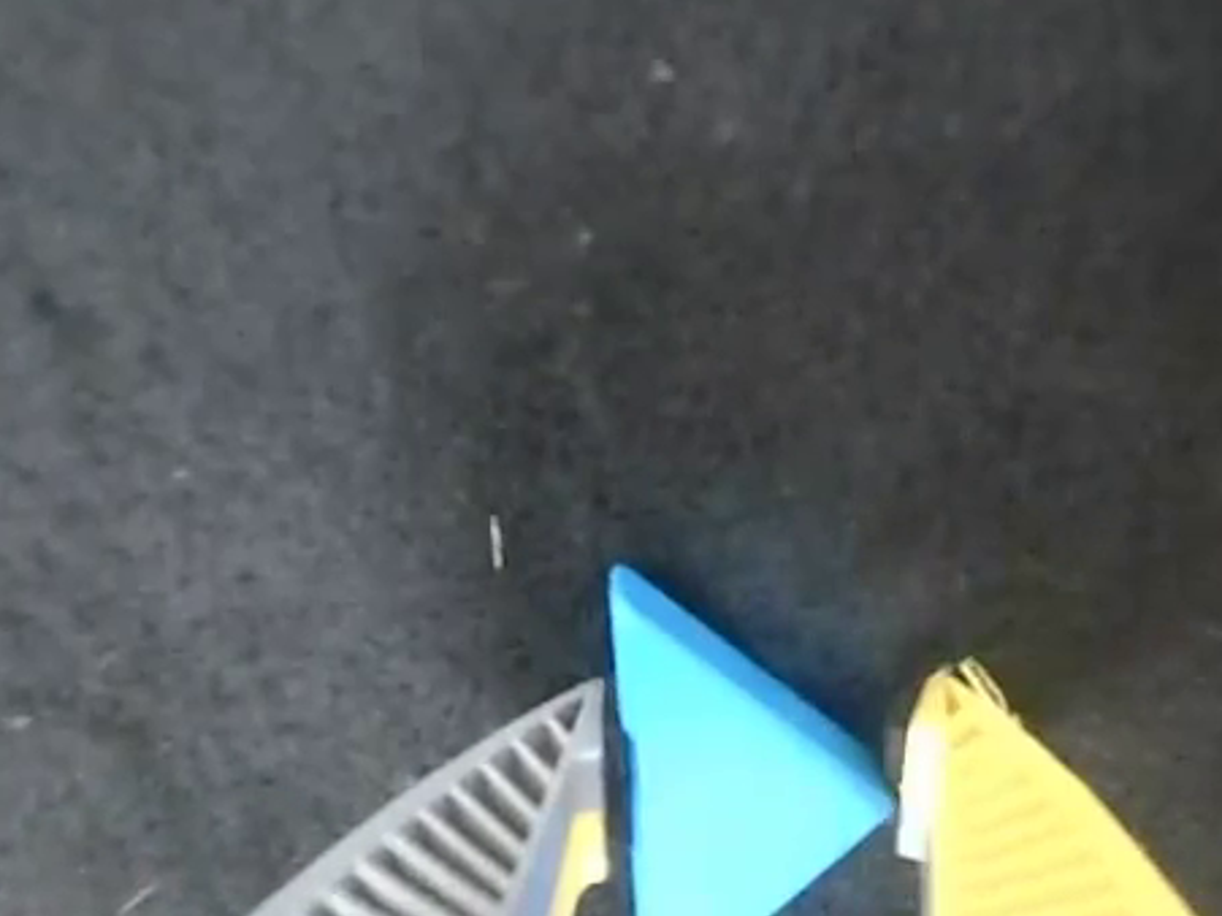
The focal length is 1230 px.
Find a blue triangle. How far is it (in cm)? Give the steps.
Pixel: (751, 792)
Edge pixels: (631, 788), (877, 769)
Apparent size = √((877 − 631)² + (788 − 769)²) = 247 px
True size ≈ 2.2 cm
Depth = focal length × true size ÷ apparent size = 1230 × 2.2 ÷ 247 = 11.0 cm
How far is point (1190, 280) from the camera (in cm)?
9.6
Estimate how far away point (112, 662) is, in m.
0.108
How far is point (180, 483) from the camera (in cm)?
10.1
